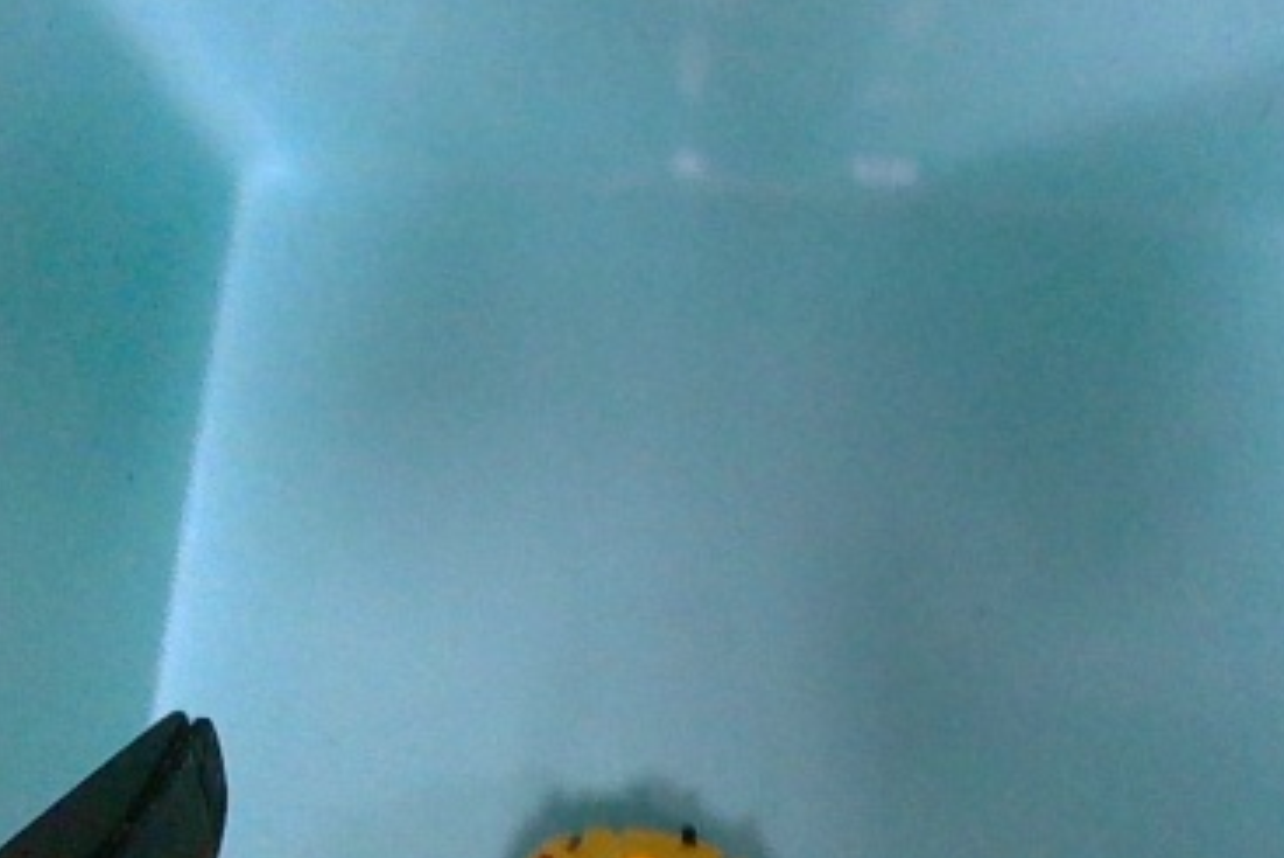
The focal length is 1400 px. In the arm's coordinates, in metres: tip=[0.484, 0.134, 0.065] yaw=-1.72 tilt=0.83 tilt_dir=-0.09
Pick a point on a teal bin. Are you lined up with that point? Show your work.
Teal bin: pixel (841, 337)
Going straight down, the gripper lands at: (718, 803)
Error right in the image: about 0.021 m
Error up in the image: about 0.080 m
Image right, in the arm's axes = (cos(yaw), sin(yaw)) = (cos(-1.72), sin(-1.72)) = (-0.149, -0.989)
Image up, in the arm's axes = (-sin(yaw), cos(yaw)) = (0.989, -0.149)
Move = error right * image right + error up * image up = 0.021 * (-0.149, -0.989) + 0.080 * (0.989, -0.149) = (0.076, -0.033) m
New position = tip + move = (0.484, 0.134) + (0.076, -0.033) = (0.560, 0.101) m
Length of the move = sqrt(0.076^2 + (-0.033)^2) = 0.083 m
Lined up (within 0.02 m)? 0.083 >= 0.02, so no
